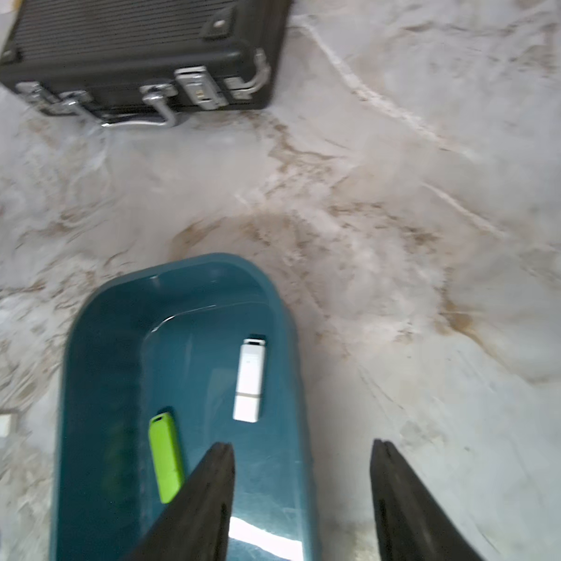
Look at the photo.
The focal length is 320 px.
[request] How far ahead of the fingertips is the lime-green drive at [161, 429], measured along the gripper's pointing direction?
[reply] Close to 4.2 inches.
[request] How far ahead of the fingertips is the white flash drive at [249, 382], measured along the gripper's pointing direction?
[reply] Close to 4.5 inches.
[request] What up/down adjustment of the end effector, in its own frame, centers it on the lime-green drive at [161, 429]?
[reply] Shift 4.7 inches down.
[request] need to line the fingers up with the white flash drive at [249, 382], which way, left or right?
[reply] Left.
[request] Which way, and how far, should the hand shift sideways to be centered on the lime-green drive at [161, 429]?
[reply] Just about 4.4 inches left.
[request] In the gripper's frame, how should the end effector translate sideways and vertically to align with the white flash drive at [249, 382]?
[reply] Go 1.6 inches left and 3.2 inches down.
